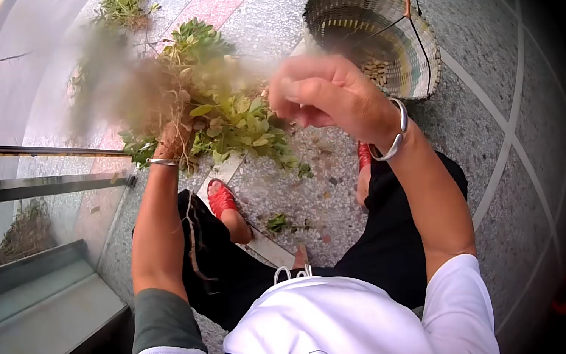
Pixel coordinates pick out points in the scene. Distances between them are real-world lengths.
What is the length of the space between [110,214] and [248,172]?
655 millimetres

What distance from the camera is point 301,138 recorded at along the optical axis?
74.1 cm

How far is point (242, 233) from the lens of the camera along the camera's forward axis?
2.139 feet

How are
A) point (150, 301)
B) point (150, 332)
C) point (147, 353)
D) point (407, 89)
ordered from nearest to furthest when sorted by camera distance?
1. point (147, 353)
2. point (150, 332)
3. point (150, 301)
4. point (407, 89)

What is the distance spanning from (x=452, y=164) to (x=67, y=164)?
145.9cm

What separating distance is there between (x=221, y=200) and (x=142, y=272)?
456mm

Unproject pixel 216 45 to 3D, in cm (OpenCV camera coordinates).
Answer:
(-22.5, -45.9, 69.6)

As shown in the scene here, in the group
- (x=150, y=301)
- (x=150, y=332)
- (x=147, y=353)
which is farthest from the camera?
(x=150, y=301)

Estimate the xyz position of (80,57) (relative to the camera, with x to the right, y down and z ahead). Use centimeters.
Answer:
(-96.1, -57.9, 67.8)

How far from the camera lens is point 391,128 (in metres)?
0.175

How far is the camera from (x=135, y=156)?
2.109 ft

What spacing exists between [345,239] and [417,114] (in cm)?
50.7

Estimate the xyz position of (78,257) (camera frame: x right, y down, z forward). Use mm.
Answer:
(-1010, 414, 766)

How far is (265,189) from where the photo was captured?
75.8 centimetres

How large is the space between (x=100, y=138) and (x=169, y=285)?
34.77 inches

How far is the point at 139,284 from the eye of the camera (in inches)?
10.08

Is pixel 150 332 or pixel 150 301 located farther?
pixel 150 301

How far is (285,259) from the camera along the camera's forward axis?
29.88 inches

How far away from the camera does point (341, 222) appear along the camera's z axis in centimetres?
75.1

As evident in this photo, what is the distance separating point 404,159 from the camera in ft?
0.658

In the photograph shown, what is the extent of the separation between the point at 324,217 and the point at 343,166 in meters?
0.176
